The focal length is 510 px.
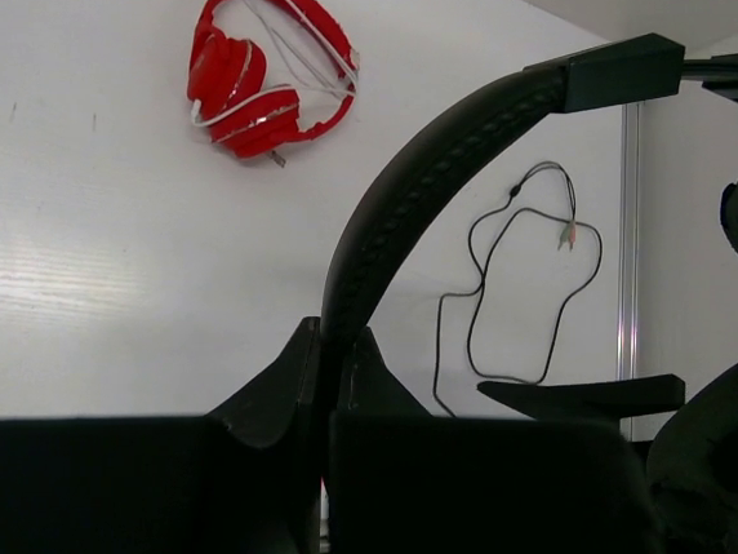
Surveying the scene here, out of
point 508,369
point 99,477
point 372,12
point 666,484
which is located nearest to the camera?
point 99,477

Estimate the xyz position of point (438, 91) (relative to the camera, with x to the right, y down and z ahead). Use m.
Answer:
(0.088, -0.239, 0.649)

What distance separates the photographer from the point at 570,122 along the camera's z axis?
75.7 centimetres

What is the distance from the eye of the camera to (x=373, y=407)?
84mm

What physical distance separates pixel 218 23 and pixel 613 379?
71.5 centimetres

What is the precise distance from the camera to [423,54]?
0.642 m

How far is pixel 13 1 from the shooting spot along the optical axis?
443 mm

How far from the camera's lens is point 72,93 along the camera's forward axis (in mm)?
461

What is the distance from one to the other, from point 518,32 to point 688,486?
707 mm

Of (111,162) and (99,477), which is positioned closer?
(99,477)

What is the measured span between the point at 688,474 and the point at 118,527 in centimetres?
17.5

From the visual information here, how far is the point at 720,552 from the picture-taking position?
5.76 inches

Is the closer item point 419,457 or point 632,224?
point 419,457

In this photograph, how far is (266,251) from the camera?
1.759 feet

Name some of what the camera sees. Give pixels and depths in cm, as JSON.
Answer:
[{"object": "table", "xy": [514, 284], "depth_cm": 68.8}]

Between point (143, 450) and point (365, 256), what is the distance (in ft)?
0.242

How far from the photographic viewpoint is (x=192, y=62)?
0.487m

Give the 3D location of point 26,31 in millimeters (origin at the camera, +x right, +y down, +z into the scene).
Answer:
(-310, -222, 446)
